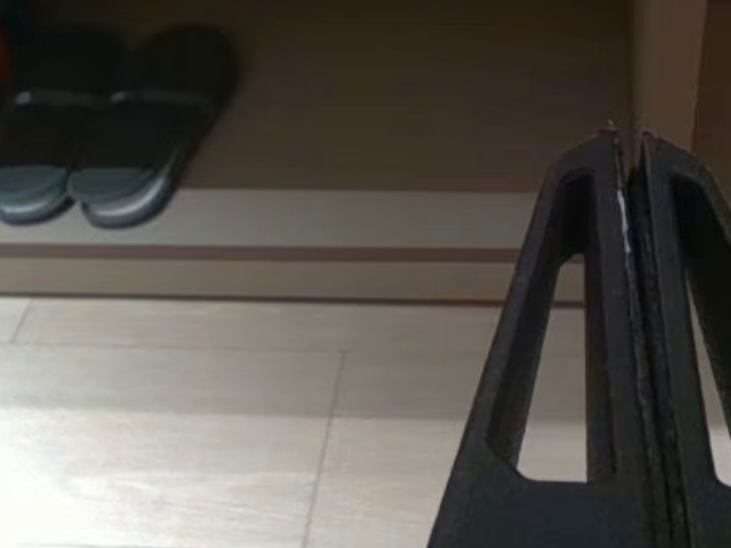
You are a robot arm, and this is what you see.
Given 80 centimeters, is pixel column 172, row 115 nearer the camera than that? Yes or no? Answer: no
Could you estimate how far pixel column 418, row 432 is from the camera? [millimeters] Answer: 896 millimeters
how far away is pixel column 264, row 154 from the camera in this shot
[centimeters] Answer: 105.2 centimeters
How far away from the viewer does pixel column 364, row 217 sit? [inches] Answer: 38.3 inches
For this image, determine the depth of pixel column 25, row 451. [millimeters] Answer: 940 millimeters
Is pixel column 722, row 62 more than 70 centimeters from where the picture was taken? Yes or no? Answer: yes
